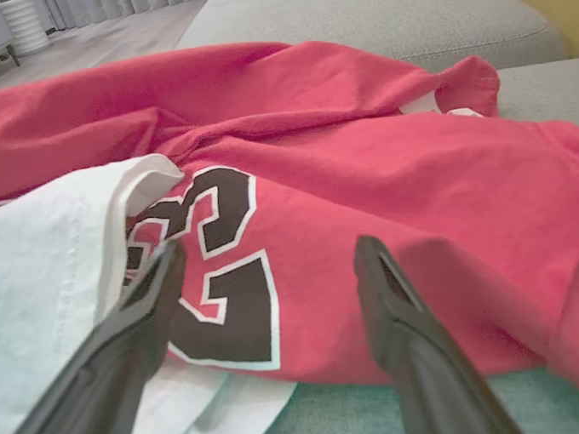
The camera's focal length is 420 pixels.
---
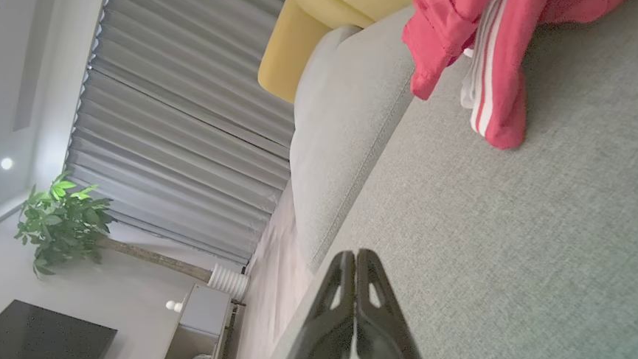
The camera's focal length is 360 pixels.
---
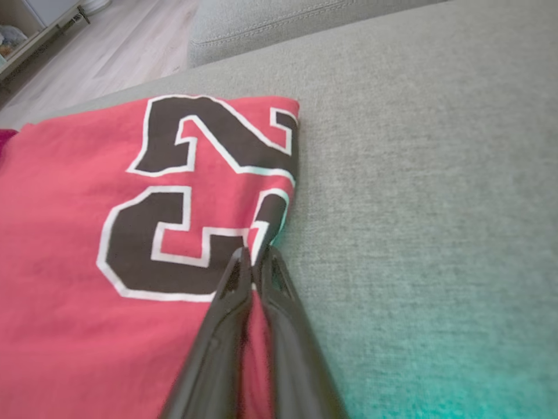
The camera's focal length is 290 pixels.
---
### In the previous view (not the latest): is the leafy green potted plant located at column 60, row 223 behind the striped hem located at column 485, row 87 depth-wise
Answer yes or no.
yes

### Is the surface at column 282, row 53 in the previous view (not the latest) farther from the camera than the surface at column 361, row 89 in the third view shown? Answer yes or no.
yes

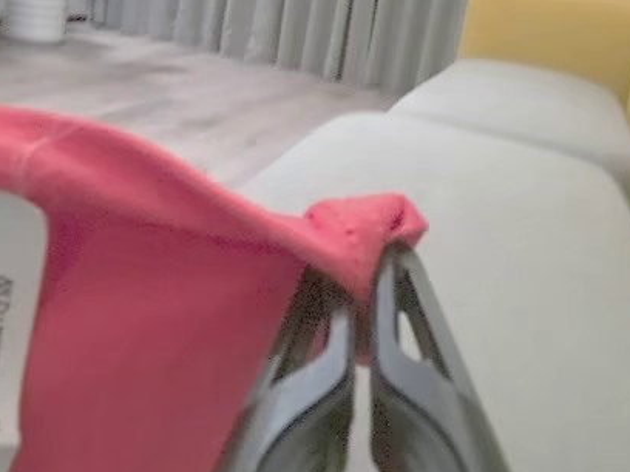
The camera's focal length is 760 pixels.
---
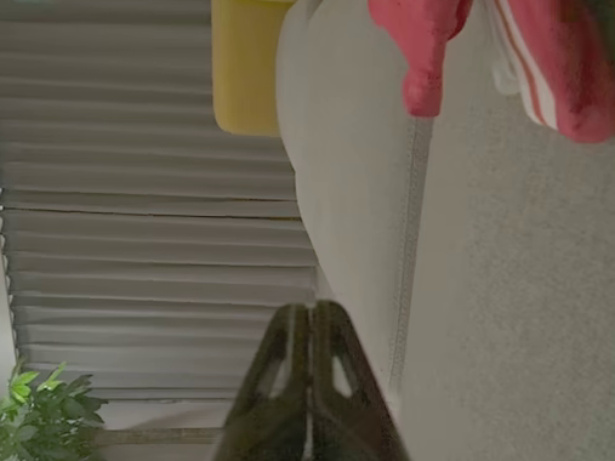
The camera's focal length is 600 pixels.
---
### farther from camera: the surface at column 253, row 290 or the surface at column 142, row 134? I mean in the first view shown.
the surface at column 142, row 134

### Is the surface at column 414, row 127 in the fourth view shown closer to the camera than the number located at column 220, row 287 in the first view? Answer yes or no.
no

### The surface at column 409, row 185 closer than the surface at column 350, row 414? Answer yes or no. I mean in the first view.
no

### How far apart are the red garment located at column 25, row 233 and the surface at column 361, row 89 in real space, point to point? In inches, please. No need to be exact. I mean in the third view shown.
6 inches

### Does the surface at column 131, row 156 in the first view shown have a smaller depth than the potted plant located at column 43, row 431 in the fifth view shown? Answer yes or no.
yes

